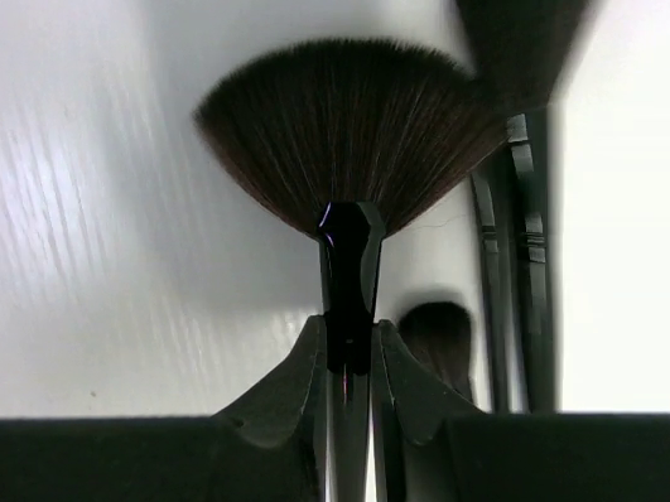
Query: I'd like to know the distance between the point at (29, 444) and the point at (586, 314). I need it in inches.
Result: about 7.0 inches
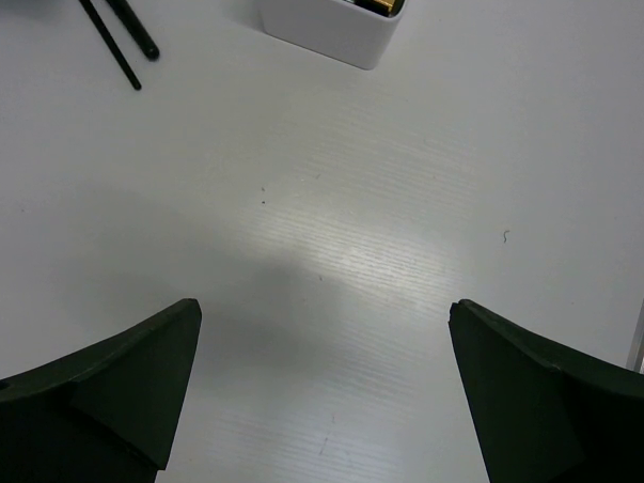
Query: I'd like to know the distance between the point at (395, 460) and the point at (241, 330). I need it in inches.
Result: about 5.9 inches
